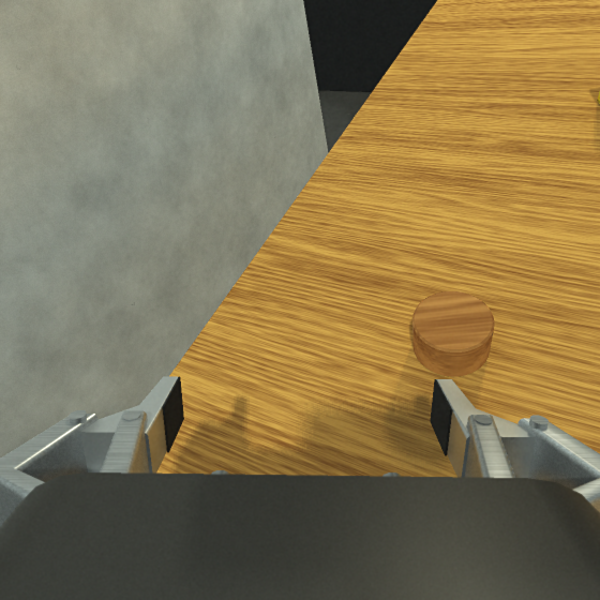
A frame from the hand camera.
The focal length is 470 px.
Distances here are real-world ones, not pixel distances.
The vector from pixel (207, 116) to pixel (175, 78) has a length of 6.5 centimetres.
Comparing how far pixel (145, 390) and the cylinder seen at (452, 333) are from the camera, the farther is pixel (145, 390).
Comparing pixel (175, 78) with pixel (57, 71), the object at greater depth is pixel (175, 78).
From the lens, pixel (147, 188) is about 50.9 centimetres away.
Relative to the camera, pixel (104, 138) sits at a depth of 44.8 centimetres.
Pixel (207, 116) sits 56.9 centimetres from the camera.
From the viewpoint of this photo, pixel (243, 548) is 7.1 centimetres away.
